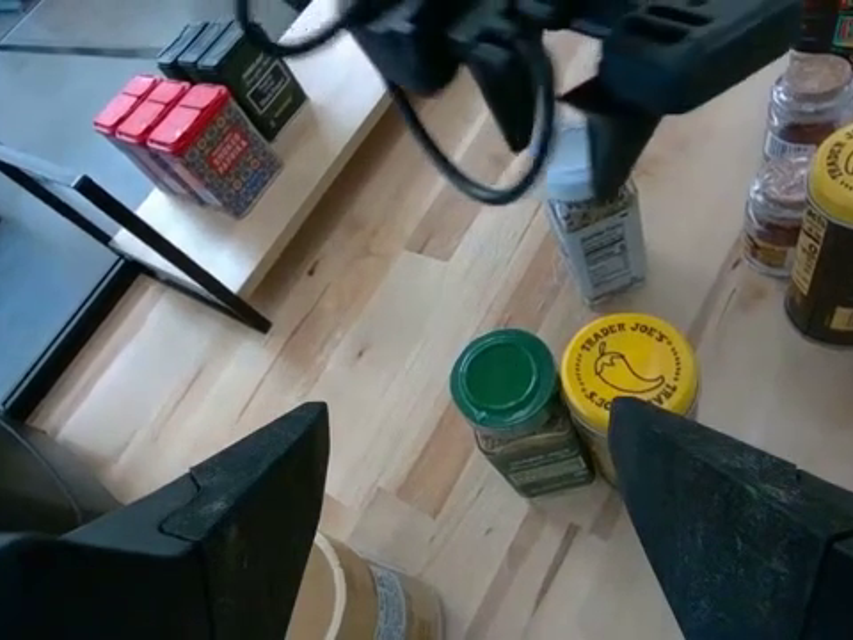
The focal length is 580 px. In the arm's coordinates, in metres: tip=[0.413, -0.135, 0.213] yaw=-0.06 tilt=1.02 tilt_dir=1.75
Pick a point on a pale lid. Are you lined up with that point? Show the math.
Pale lid: pixel (567, 180)
Spot straight below the gripper: (596, 610)
Error right in the picture ≈ 0.031 m, ignoring height (the point only appears left of the landing spot because of the viewpoint)
Error up in the picture ≈ 0.168 m
Picture right, in the arm's axes = (cos(yaw), sin(yaw)) = (cos(-0.06), sin(-0.06)) = (0.998, -0.060)
Picture up, in the arm's axes = (-sin(yaw), cos(yaw)) = (0.060, 0.998)
Move = error right · picture right + error up · picture up = 0.031 · (0.998, -0.060) + 0.168 · (0.060, 0.998) = (0.041, 0.166) m
Goal = tip + move = (0.413, -0.135) + (0.041, 0.166) = (0.454, 0.031) m
Distance to move = √(0.041² + 0.166²) = 0.171 m
Lined up (within 0.02 m)? 0.171 ≥ 0.02, so no
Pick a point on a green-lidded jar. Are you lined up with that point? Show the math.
Green-lidded jar: pixel (505, 383)
Spot straight below the gripper: (596, 610)
Error right in the picture ≈ -0.011 m
Error up in the picture ≈ 0.068 m
Picture right, in the arm's axes = (cos(yaw), sin(yaw)) = (cos(-0.06), sin(-0.06)) = (0.998, -0.060)
Picture up, in the arm's axes = (-sin(yaw), cos(yaw)) = (0.060, 0.998)
Move = error right · picture right + error up · picture up = -0.011 · (0.998, -0.060) + 0.068 · (0.060, 0.998) = (-0.007, 0.069) m
Goal = tip + move = (0.413, -0.135) + (-0.007, 0.069) = (0.406, -0.066) m
Distance to move = √((-0.007)² + 0.069²) = 0.069 m
Lined up (within 0.02 m)? 0.069 ≥ 0.02, so no
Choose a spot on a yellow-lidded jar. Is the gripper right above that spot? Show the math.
Yellow-lidded jar: pixel (635, 363)
Spot straight below the gripper: (596, 610)
Error right in the picture ≈ 0.039 m
Error up in the picture ≈ 0.064 m
Picture right, in the arm's axes = (cos(yaw), sin(yaw)) = (cos(-0.06), sin(-0.06)) = (0.998, -0.060)
Picture up, in the arm's axes = (-sin(yaw), cos(yaw)) = (0.060, 0.998)
Move = error right · picture right + error up · picture up = 0.039 · (0.998, -0.060) + 0.064 · (0.060, 0.998) = (0.043, 0.062) m
Goal = tip + move = (0.413, -0.135) + (0.043, 0.062) = (0.456, -0.073) m
Distance to move = √(0.043² + 0.062²) = 0.075 m
Lined up (within 0.02 m)? 0.075 ≥ 0.02, so no
